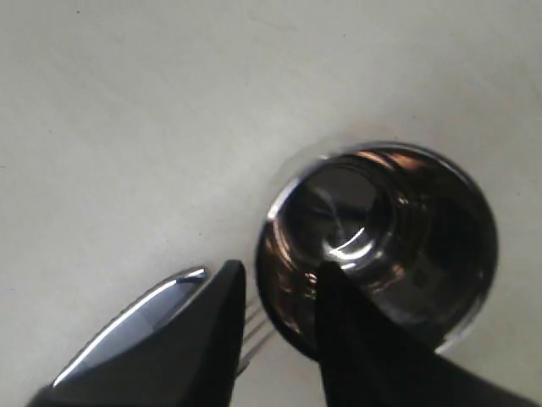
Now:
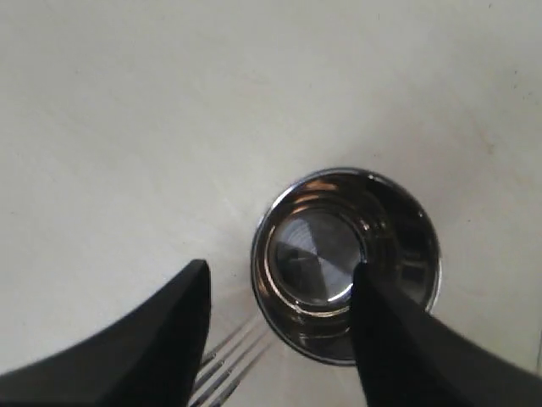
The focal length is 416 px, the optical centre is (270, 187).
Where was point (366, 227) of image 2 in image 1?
[399, 194]
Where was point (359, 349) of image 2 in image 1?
on the gripper
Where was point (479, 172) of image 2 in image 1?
[532, 138]
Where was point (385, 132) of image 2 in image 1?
[425, 88]
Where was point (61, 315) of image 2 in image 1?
[54, 283]
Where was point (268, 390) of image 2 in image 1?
[281, 371]
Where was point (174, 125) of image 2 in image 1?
[181, 73]
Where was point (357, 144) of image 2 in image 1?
[392, 101]
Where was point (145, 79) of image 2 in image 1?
[149, 17]
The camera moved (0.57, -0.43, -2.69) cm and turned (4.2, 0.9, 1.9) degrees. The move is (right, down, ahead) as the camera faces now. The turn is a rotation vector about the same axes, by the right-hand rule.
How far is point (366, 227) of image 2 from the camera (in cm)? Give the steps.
Match in image 1: (399, 194)
Lens distortion: small
With the camera's turn undone = (399, 194) rotated by (-4.2, -0.9, -1.9) degrees = (393, 220)
Shift in x = 393 - 366 = 27 px
Pixels from centre = 393 - 270 = 123 px
Depth = (focal length * move right - pixels from centre * move ahead) / shift = (416 * 0.57 - 123 * (-2.69)) / 27 = (237.12 - (-330.87)) / 27 = 567.99 / 27 = 21.0 cm
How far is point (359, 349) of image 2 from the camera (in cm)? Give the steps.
Match in image 1: it moves with the camera, so can't triangulate
Estimated depth ≈ 10.9 cm
